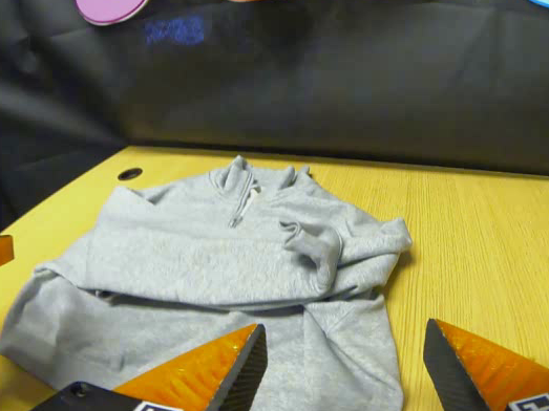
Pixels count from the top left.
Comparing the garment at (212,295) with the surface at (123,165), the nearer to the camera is the garment at (212,295).
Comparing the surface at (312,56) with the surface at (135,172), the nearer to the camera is the surface at (312,56).
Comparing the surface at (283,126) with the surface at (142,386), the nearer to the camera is the surface at (142,386).
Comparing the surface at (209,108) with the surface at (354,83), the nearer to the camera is the surface at (354,83).
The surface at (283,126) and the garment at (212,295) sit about 39.8 centimetres from each other.
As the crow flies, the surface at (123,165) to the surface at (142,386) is 70.0 centimetres.
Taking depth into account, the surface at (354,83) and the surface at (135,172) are 47.0 centimetres apart.
